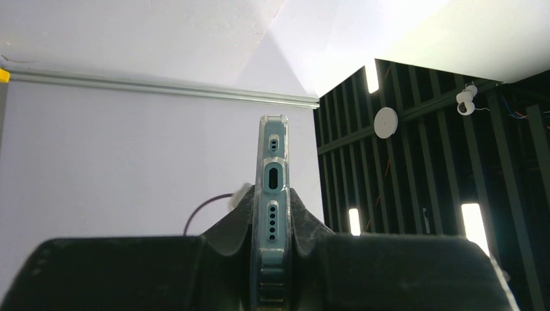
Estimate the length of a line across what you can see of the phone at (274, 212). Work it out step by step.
Actual size ≈ 1.2 cm
Edges: (253, 212), (290, 212)
Size in the image = 290 - 253 = 37 px
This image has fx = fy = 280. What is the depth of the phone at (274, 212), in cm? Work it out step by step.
Distance = focal length · actual size / size in the image = 280 · 1.2 / 37 = 9.1 cm
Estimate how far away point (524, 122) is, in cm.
147.5
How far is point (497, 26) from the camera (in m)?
0.871
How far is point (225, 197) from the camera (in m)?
0.895
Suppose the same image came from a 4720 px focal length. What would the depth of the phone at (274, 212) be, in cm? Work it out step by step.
Distance = focal length · actual size / size in the image = 4720 · 1.2 / 37 = 153.1 cm
